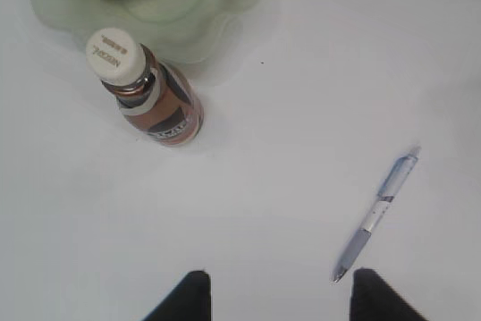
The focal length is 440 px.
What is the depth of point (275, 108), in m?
0.426
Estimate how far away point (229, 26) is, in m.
0.433
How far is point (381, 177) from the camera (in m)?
0.419
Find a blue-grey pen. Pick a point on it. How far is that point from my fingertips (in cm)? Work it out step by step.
Where the fingertips would meet: pixel (281, 302), depth: about 12.0 cm
Blue-grey pen: pixel (406, 164), depth: about 41.1 cm
Ahead = object depth - fingertip depth = 41.1 - 12.0 = 29.1 cm
Right of the fingertips: about 12.2 cm
Down from the fingertips: about -5.2 cm
Total distance = sqrt(ahead^2 + right^2 + down^2) = sqrt(29.1^2 + 12.2^2 + (-5.2)^2) = 32.0 cm
